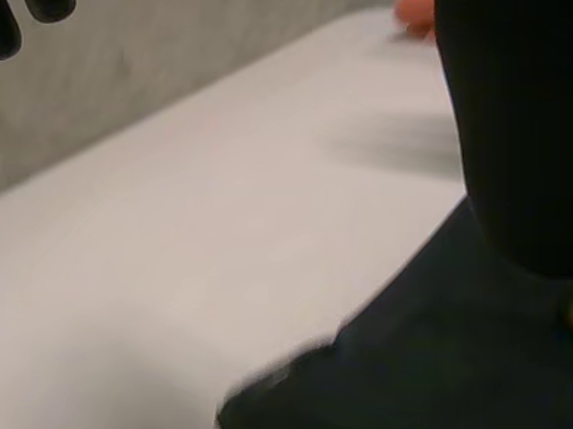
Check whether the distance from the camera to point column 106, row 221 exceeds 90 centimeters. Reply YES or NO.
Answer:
NO.
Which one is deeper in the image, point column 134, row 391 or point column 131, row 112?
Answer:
point column 131, row 112
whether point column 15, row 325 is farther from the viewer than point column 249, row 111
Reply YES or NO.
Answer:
NO.
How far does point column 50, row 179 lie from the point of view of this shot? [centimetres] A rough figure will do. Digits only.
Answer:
63
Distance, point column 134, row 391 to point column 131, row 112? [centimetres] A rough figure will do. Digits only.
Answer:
51
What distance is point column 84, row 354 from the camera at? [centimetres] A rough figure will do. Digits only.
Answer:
33
